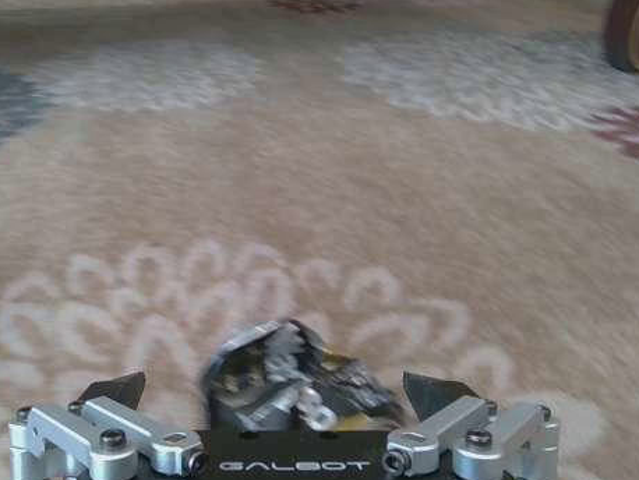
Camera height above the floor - 24 centimetres
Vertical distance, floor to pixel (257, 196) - 0 centimetres
